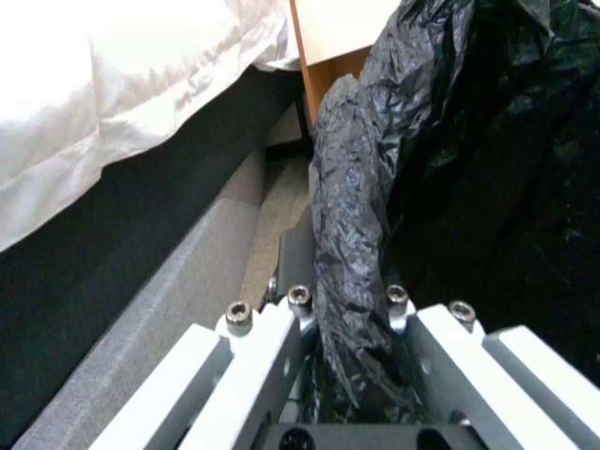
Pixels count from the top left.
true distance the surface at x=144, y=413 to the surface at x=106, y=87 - 28.8 cm
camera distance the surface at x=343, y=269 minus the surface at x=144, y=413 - 3.1 cm
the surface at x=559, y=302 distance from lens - 19.6 cm
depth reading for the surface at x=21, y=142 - 21.4 cm
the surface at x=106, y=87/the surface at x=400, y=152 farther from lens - the surface at x=106, y=87
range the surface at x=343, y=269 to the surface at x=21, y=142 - 24.6 cm
